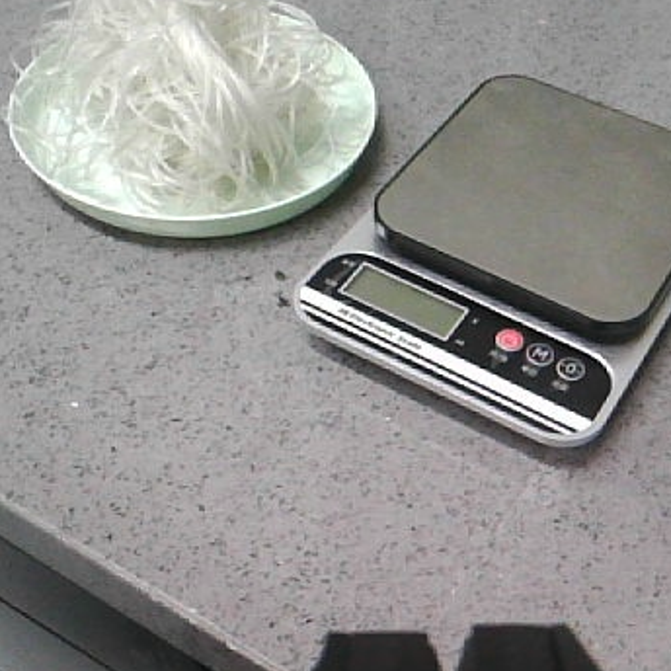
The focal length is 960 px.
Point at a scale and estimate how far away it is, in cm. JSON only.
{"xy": [513, 276], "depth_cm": 41.6}
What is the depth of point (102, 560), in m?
0.359
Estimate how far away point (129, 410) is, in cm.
40.2
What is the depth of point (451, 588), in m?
0.363
